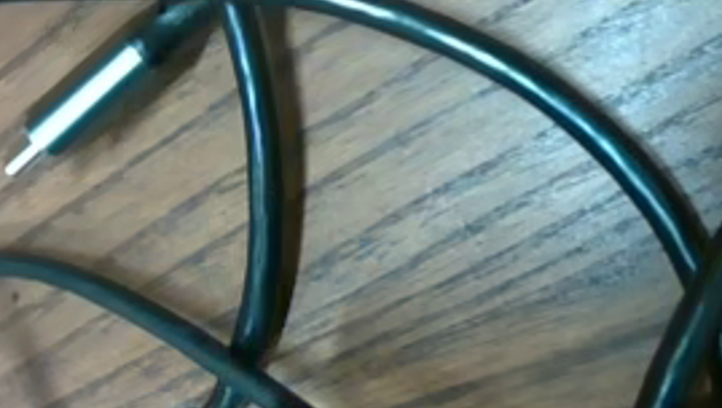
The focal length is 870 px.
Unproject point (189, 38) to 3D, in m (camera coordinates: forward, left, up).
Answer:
(0.133, 0.025, 0.025)

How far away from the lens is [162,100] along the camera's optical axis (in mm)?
136

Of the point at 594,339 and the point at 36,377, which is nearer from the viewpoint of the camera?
the point at 594,339

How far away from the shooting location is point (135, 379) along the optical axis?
0.143 metres

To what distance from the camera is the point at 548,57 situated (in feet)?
0.360

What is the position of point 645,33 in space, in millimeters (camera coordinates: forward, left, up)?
(104, -35, 21)

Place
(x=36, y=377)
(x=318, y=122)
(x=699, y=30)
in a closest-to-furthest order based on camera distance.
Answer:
(x=699, y=30) → (x=318, y=122) → (x=36, y=377)

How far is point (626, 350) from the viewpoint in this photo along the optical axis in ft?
0.357

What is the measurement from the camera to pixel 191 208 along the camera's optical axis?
13.5 cm

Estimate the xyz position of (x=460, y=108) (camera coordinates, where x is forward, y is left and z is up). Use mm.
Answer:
(116, -13, 13)

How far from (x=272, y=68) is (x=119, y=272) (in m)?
0.042

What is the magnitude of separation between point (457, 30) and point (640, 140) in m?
0.027

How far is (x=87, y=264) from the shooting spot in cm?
14.5

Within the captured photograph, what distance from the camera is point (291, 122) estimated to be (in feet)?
0.416

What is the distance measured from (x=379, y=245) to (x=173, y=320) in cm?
3.5

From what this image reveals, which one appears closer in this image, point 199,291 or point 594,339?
point 594,339

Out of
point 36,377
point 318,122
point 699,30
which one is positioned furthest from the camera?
point 36,377

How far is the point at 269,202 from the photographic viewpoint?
4.89 inches

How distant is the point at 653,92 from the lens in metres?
0.104

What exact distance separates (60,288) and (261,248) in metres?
0.039

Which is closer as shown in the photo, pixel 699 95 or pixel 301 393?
pixel 699 95

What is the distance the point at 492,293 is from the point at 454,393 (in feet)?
0.049

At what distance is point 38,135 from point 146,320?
3.1 centimetres
